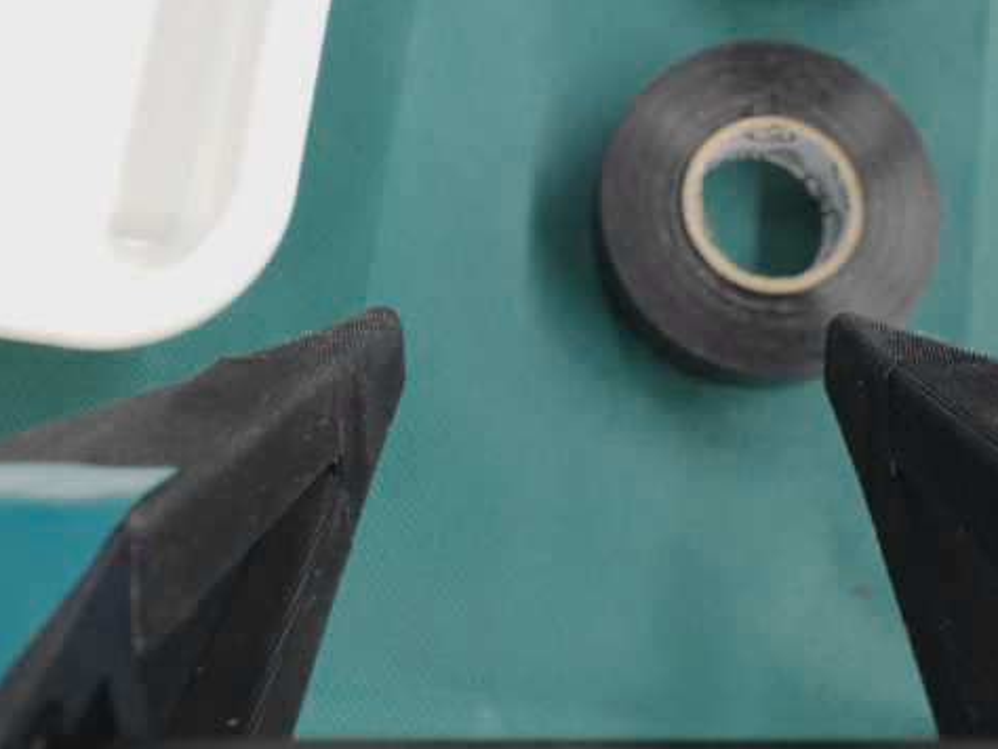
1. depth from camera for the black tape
26.4cm
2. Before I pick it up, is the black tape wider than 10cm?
no
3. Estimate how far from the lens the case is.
27.6cm
